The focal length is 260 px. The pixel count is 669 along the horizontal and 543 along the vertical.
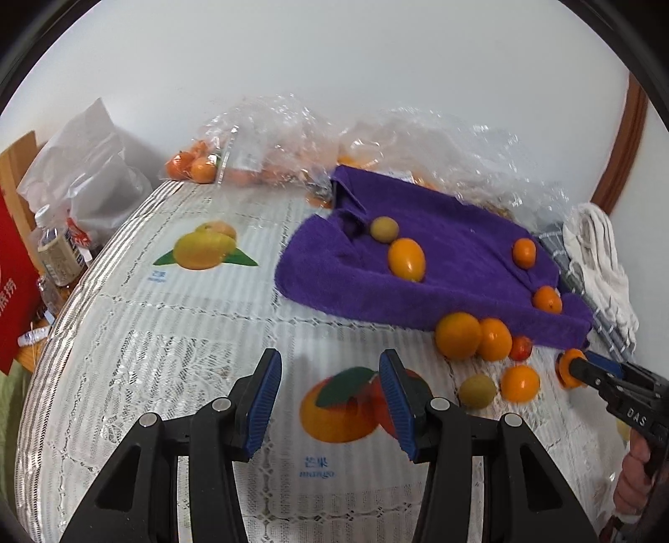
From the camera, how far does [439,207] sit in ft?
1.035

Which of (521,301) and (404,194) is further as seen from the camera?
(404,194)

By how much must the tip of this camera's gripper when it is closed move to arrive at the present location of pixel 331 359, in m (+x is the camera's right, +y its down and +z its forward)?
(0.001, 0.007, 0.022)

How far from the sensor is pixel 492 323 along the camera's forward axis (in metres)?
0.164

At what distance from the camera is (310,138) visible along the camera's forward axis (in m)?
0.282

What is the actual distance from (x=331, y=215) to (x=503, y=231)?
0.970 feet

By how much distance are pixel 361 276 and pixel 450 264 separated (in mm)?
141

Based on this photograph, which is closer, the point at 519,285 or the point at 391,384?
the point at 391,384

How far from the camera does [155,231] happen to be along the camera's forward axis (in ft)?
0.655

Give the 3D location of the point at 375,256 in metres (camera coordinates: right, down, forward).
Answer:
(0.040, -0.030, 0.224)

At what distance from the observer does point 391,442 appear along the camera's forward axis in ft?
0.397

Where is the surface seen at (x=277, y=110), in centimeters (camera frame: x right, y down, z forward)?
(-6.7, -22.7, 26.2)

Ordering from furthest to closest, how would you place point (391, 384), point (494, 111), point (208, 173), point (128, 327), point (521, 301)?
point (494, 111)
point (208, 173)
point (521, 301)
point (128, 327)
point (391, 384)

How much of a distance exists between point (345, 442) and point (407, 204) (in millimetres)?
287

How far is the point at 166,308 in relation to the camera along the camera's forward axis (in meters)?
0.150

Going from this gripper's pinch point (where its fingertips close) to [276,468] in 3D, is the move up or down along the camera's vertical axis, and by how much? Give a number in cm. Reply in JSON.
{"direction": "down", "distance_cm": 5.2}

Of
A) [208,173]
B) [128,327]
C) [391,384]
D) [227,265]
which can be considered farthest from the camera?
[208,173]

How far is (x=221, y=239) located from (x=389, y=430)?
19.5cm

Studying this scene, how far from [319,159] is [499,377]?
294 mm

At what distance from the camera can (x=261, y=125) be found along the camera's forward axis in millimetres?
259

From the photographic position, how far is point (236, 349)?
14.3 centimetres

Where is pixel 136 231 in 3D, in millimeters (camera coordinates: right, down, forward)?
(-191, -58, 196)

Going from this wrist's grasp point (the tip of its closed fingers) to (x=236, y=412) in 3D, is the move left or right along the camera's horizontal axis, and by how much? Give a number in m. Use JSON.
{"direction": "left", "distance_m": 0.030}

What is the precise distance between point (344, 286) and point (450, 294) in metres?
0.074

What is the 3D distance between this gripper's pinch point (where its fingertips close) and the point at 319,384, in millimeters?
22

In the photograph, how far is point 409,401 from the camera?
7.8 centimetres

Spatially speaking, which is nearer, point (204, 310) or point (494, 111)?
point (204, 310)
